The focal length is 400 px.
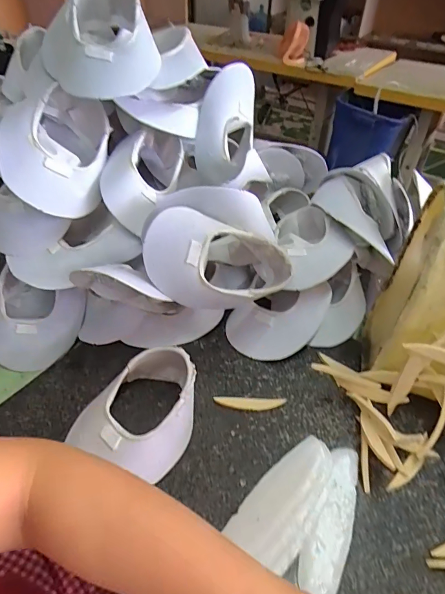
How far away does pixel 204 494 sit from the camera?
1.155 feet

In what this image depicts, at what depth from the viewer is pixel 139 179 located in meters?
0.443

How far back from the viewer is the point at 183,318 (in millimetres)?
493

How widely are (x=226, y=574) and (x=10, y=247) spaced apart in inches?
15.28

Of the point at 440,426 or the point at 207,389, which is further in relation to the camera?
the point at 207,389

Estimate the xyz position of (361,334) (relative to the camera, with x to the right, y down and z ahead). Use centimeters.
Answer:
(17.9, 4.9, 51.0)

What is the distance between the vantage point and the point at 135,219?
0.444 m

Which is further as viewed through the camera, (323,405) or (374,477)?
(323,405)

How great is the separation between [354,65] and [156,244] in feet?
6.226

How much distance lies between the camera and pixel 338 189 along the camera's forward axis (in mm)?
525

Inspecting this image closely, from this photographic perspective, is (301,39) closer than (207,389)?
No

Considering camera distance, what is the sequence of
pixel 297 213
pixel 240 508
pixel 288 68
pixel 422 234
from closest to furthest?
pixel 240 508 → pixel 422 234 → pixel 297 213 → pixel 288 68

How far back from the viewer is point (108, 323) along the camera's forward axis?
487mm

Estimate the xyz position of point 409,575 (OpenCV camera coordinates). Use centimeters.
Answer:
(14.8, 22.0, 31.3)

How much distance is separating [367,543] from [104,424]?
0.250 metres

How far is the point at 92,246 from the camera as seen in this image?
1.445 ft

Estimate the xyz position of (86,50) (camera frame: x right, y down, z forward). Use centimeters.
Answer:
(-14.0, -25.3, 40.7)

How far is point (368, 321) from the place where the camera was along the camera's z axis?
19.88 inches

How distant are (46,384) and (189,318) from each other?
0.584 ft

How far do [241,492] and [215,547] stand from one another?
108mm

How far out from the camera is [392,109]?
154.4 centimetres

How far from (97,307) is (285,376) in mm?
243

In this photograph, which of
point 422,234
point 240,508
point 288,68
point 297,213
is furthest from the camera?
point 288,68
